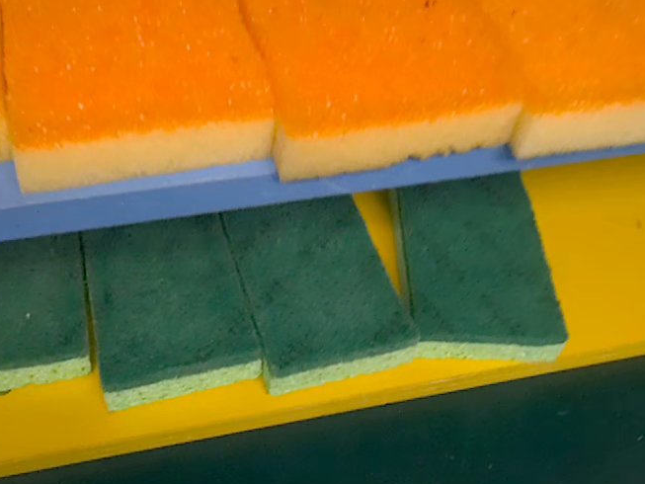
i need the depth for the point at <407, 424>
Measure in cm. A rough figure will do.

30 cm

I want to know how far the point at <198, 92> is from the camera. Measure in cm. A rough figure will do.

18 cm

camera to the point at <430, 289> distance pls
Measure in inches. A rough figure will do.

12 in

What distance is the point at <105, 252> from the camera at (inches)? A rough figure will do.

12 in

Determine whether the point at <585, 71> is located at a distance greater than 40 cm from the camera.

no

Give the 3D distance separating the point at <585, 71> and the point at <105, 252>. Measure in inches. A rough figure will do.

8 in

